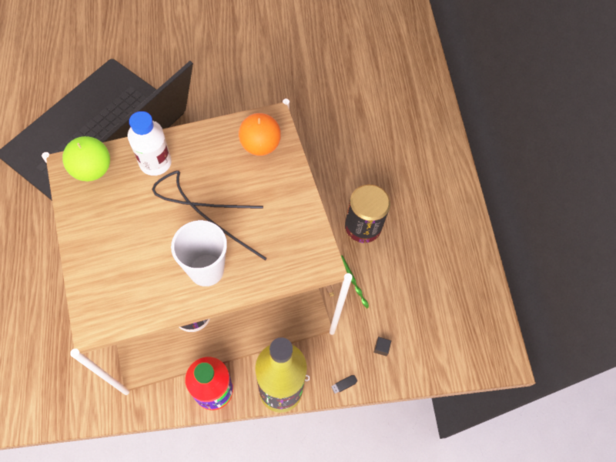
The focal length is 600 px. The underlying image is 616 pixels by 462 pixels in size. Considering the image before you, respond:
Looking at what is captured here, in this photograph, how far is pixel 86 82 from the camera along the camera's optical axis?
1292mm

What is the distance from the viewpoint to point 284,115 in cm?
94.5

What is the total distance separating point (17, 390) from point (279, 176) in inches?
23.43

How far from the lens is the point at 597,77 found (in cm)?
88.5

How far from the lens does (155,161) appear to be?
85.8cm

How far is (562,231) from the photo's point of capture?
3.366 ft

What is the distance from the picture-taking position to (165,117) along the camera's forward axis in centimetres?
119.7

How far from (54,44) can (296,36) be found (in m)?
0.547

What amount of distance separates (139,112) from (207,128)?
139 mm

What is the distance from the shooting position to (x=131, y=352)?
105.1 cm

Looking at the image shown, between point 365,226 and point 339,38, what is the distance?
0.528 meters

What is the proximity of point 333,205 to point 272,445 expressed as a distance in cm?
100.1

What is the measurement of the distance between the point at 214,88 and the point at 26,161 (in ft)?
1.363

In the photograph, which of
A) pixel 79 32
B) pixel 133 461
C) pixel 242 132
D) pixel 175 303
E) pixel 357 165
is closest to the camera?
pixel 175 303

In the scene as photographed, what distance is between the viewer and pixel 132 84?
1.295m

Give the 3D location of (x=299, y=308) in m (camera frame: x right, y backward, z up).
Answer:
(-0.015, -1.098, -0.142)

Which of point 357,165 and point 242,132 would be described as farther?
point 357,165

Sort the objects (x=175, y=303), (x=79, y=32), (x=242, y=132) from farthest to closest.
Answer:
(x=79, y=32)
(x=242, y=132)
(x=175, y=303)

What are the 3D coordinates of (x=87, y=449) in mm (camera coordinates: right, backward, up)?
(-683, -1849, -676)

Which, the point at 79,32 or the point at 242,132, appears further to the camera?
the point at 79,32

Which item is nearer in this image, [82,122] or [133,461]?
[82,122]

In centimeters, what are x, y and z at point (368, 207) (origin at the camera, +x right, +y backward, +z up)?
(11.0, -108.2, 4.3)

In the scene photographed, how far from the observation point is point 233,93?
4.301ft
